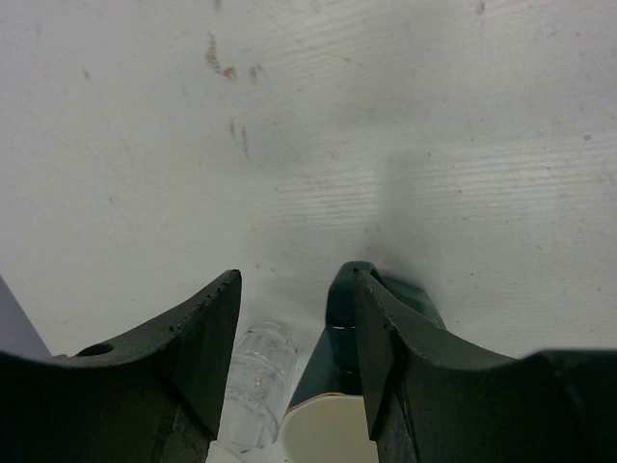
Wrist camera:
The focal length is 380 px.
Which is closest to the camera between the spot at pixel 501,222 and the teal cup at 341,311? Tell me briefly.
Pretty sure it's the teal cup at 341,311.
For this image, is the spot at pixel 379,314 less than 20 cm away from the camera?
yes
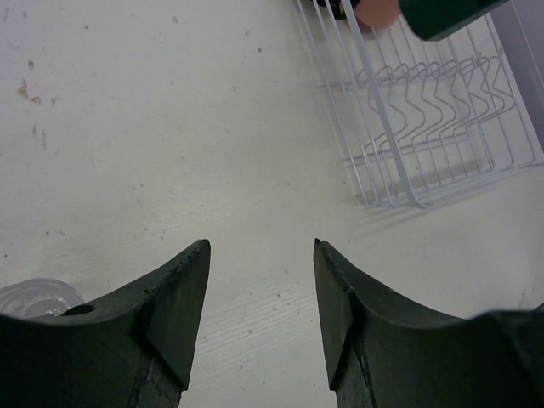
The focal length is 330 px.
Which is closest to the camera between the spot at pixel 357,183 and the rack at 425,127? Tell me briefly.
Pretty sure it's the spot at pixel 357,183.
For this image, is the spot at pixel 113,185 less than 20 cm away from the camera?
no
